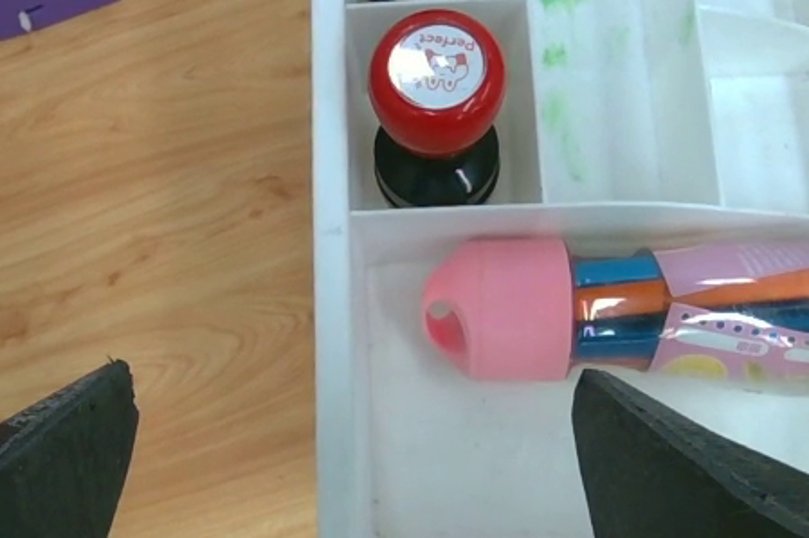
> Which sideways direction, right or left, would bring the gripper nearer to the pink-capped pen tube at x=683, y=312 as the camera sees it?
right
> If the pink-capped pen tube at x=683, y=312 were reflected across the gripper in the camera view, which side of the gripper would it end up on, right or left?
left
